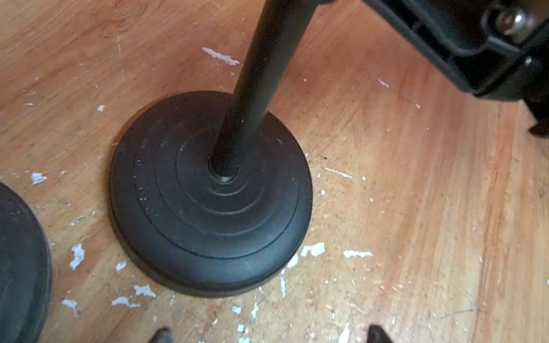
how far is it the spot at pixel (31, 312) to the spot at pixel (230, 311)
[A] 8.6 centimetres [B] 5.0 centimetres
A
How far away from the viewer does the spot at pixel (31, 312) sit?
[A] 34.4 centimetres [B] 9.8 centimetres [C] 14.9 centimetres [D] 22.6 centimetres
C
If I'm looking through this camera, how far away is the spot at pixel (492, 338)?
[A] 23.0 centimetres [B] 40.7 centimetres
A
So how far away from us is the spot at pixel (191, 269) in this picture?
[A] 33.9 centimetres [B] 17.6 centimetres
B
